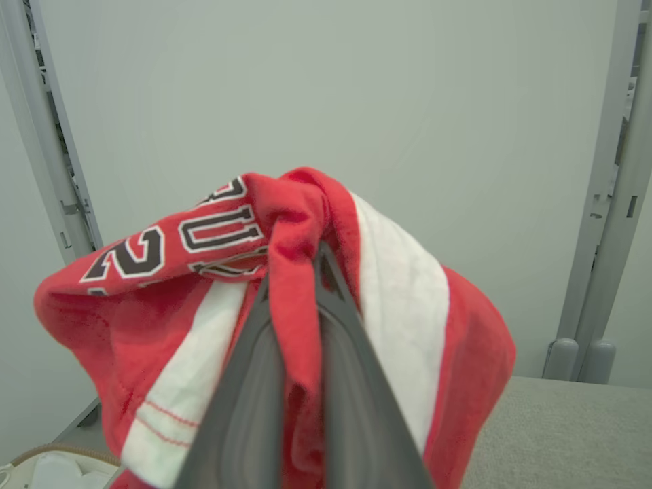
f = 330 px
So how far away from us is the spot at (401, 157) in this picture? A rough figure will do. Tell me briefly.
About 55 centimeters.

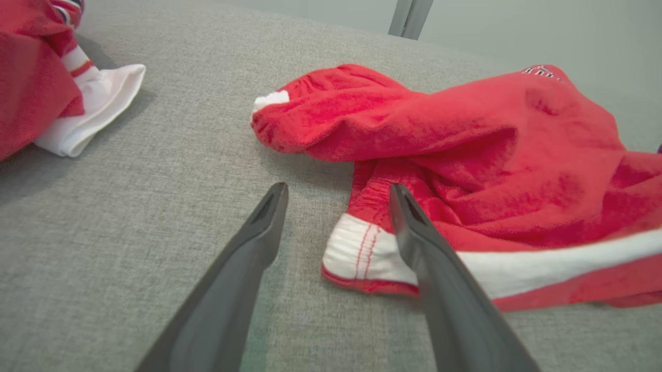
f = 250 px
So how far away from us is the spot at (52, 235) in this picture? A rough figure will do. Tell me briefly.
About 10 centimeters.

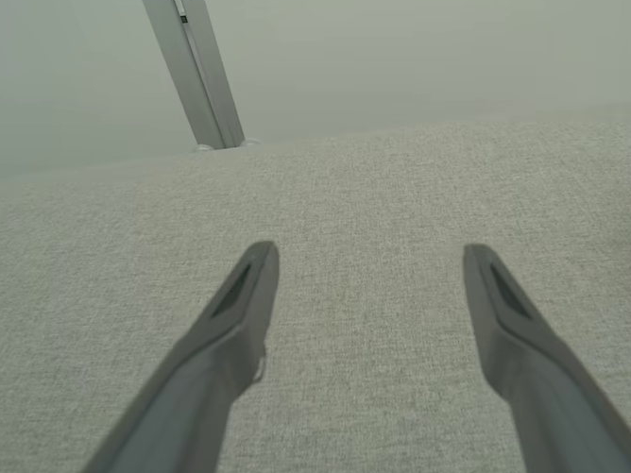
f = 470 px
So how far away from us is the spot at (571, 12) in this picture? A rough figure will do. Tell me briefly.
About 58 centimeters.

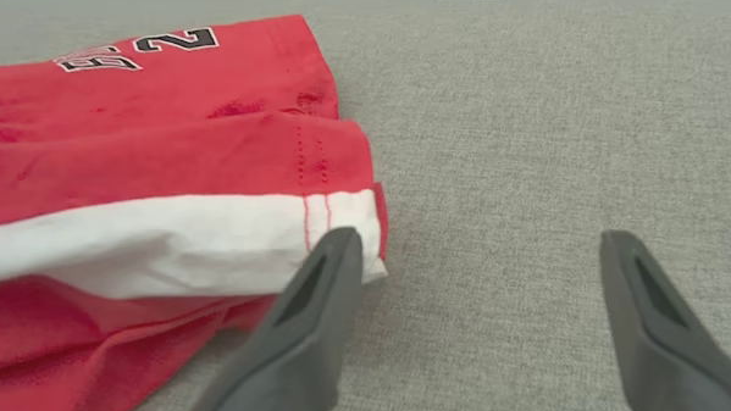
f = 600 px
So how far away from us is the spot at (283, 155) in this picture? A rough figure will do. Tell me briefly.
About 16 centimeters.

